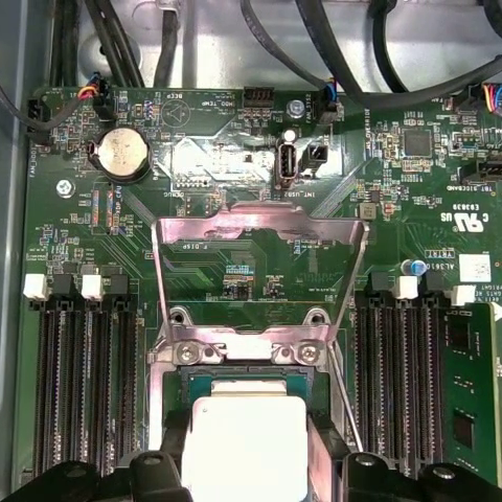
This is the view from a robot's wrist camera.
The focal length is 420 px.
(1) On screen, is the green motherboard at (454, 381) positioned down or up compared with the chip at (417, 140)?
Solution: Down.
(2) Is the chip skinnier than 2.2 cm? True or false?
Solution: True.
